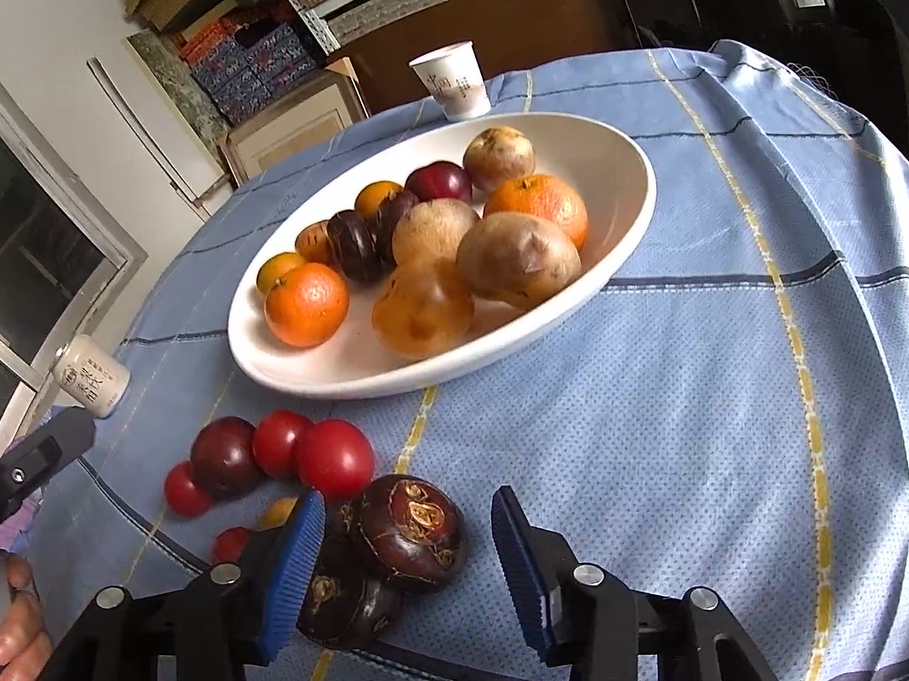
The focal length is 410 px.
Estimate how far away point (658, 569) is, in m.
0.097
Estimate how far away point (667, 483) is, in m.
0.110
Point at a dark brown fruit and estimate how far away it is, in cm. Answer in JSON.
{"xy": [404, 528], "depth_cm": 11.2}
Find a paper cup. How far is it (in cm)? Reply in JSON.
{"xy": [448, 70], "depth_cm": 32.1}
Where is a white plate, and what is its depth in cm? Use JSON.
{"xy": [581, 151], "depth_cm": 20.1}
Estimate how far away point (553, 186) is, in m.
0.147
